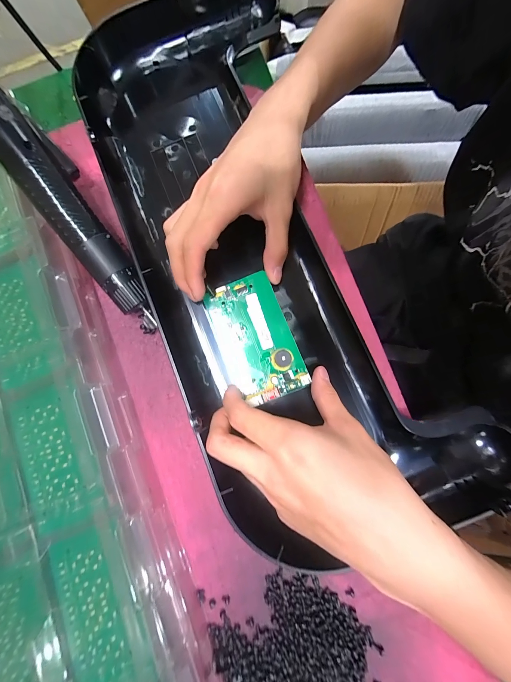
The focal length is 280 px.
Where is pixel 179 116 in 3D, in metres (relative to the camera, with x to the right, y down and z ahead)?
(-0.078, -0.229, 0.282)

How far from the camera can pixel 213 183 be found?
0.626 ft

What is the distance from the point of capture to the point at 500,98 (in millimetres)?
229

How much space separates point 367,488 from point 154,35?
1.416ft

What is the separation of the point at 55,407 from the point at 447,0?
442mm

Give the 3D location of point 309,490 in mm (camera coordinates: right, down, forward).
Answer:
(30, 84, 155)

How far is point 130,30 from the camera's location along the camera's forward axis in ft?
0.867

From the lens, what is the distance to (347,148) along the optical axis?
0.586m

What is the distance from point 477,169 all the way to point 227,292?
0.954ft

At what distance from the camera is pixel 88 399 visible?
21.2cm

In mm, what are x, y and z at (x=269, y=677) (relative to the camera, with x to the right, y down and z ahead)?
(10, 244, 200)

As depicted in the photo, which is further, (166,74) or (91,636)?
(166,74)

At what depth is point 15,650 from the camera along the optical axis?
0.658 ft

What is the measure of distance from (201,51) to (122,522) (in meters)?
0.438

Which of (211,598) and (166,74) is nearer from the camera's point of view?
(211,598)

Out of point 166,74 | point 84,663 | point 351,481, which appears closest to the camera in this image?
point 351,481

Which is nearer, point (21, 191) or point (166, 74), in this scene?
point (21, 191)

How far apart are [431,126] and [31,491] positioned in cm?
92.4

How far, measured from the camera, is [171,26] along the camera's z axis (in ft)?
0.899

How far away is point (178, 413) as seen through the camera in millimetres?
242

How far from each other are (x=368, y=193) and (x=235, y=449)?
529 mm

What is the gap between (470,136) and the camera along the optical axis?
26.3cm

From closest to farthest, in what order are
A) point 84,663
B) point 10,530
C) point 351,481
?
1. point 351,481
2. point 84,663
3. point 10,530
